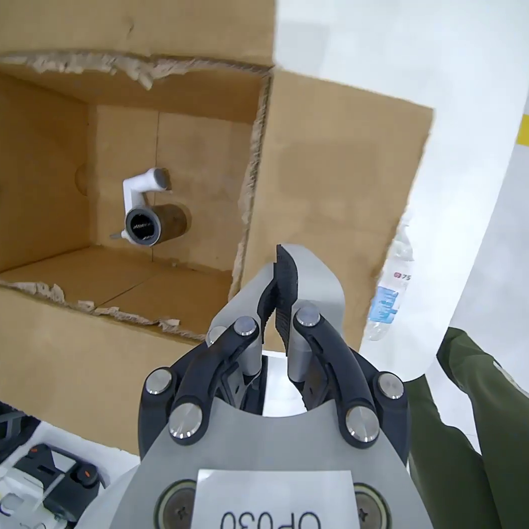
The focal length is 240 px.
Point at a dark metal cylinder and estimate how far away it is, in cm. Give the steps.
Location: (149, 225)
Opposite edges: (153, 206), (159, 243)
Size in the image = sqrt((159 - 153)^2 + (243 - 206)^2) = 37 px
Physical size: about 4.7 cm
Distance = focal length * physical size / size in the image = 240 * 4.7 / 37 = 30.5 cm
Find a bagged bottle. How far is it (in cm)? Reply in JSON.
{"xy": [396, 272], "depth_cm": 29.6}
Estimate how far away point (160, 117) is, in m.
0.326
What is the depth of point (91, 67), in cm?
17.1
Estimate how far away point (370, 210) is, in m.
0.178
